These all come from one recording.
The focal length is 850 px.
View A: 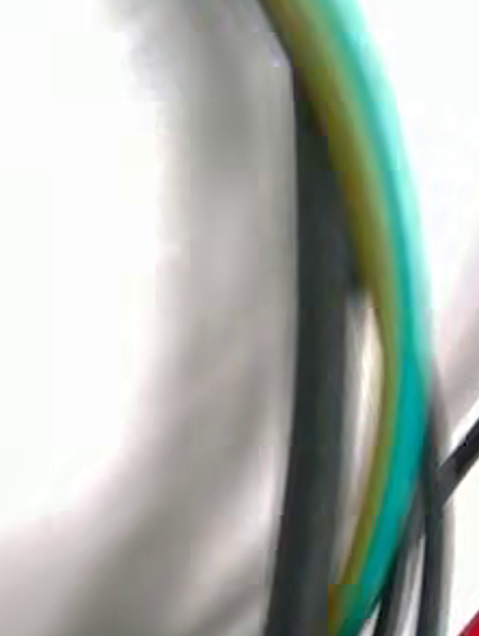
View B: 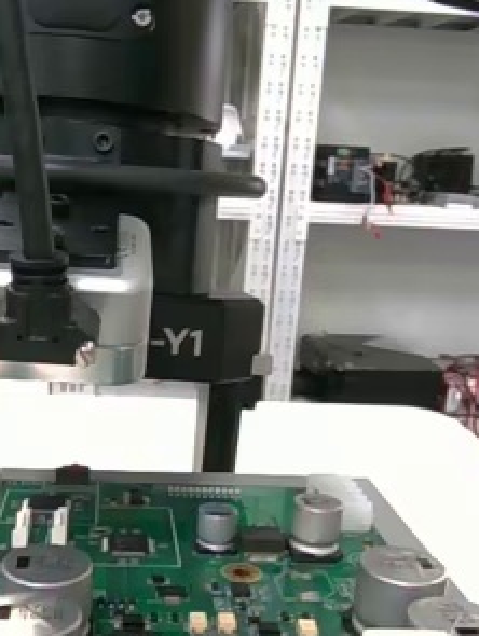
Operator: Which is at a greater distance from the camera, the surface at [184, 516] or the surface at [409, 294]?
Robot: surface at [409, 294]
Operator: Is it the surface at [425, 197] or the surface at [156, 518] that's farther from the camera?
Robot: surface at [425, 197]
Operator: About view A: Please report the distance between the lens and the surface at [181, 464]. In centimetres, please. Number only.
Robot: 7.9
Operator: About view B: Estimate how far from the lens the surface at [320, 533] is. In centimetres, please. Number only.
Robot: 22.8
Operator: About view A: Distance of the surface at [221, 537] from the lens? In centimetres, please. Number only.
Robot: 8.2
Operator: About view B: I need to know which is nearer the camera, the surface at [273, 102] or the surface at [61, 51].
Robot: surface at [61, 51]
